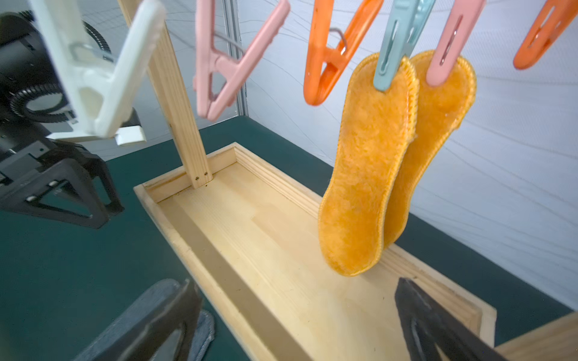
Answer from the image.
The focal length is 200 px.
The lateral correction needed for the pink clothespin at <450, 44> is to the right.
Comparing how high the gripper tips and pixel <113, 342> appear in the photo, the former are higher.
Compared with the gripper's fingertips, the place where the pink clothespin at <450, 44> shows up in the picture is higher.
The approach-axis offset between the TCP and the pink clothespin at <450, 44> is 7.8cm.
